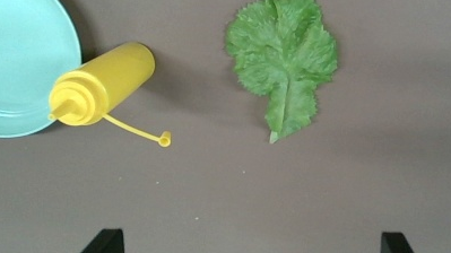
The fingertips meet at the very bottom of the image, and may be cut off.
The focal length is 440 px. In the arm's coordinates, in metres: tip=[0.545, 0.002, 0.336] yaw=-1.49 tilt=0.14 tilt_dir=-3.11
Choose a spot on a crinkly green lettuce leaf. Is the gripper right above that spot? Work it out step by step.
Crinkly green lettuce leaf: pixel (278, 42)
Spot straight below the gripper: (273, 62)
Error right in the picture ≈ 0.006 m
Error up in the picture ≈ 0.022 m
Picture right, in the arm's axes = (cos(yaw), sin(yaw)) = (cos(-1.49), sin(-1.49)) = (0.081, -0.997)
Picture up, in the arm's axes = (-sin(yaw), cos(yaw)) = (0.997, 0.081)
Move = error right × picture right + error up × picture up = 0.006 × (0.081, -0.997) + 0.022 × (0.997, 0.081) = (0.022, -0.004) m
New position = tip + move = (0.545, 0.002) + (0.022, -0.004) = (0.567, -0.002) m
Length of the move = √(0.022² + (-0.004)²) = 0.022 m
Lined up (within 0.02 m)? 0.022 ≥ 0.02, so no
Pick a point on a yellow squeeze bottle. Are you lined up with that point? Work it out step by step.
Yellow squeeze bottle: pixel (85, 93)
Spot straight below the gripper: (273, 62)
Error right in the picture ≈ -0.148 m
Error up in the picture ≈ 0.006 m, ignoring height (the point only appears below the landing spot because of the viewpoint)
Picture right, in the arm's axes = (cos(yaw), sin(yaw)) = (cos(-1.49), sin(-1.49)) = (0.081, -0.997)
Picture up, in the arm's axes = (-sin(yaw), cos(yaw)) = (0.997, 0.081)
Move = error right × picture right + error up × picture up = -0.148 × (0.081, -0.997) + 0.006 × (0.997, 0.081) = (-0.006, 0.148) m
New position = tip + move = (0.545, 0.002) + (-0.006, 0.148) = (0.539, 0.150) m
Length of the move = √((-0.006)² + 0.148²) = 0.148 m
Lined up (within 0.02 m)? 0.148 ≥ 0.02, so no
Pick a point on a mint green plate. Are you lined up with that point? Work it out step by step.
Mint green plate: pixel (0, 41)
Spot straight below the gripper: (273, 62)
Error right in the picture ≈ -0.300 m
Error up in the picture ≈ 0.027 m
Picture right, in the arm's axes = (cos(yaw), sin(yaw)) = (cos(-1.49), sin(-1.49)) = (0.081, -0.997)
Picture up, in the arm's axes = (-sin(yaw), cos(yaw)) = (0.997, 0.081)
Move = error right × picture right + error up × picture up = -0.300 × (0.081, -0.997) + 0.027 × (0.997, 0.081) = (0.003, 0.301) m
New position = tip + move = (0.545, 0.002) + (0.003, 0.301) = (0.548, 0.303) m
Length of the move = √(0.003² + 0.301²) = 0.301 m
Lined up (within 0.02 m)? 0.301 ≥ 0.02, so no
